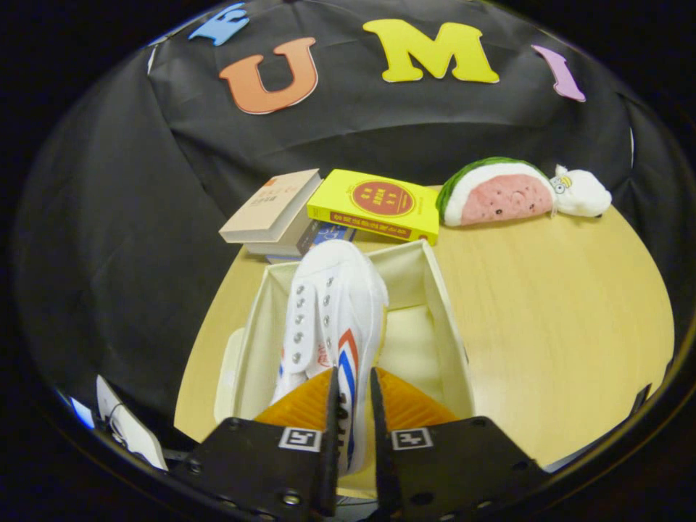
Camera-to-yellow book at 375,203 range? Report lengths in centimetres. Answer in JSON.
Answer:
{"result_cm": 45.7}
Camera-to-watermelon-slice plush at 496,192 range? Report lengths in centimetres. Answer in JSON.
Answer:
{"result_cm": 38.5}
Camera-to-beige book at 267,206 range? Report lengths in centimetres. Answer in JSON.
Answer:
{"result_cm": 49.7}
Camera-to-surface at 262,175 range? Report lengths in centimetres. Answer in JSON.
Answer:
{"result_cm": 74.2}
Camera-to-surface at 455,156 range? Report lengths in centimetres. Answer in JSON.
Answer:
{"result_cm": 61.5}
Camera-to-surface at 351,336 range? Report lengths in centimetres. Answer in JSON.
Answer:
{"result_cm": 14.5}
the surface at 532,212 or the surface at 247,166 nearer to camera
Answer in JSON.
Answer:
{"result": "surface at 532,212"}
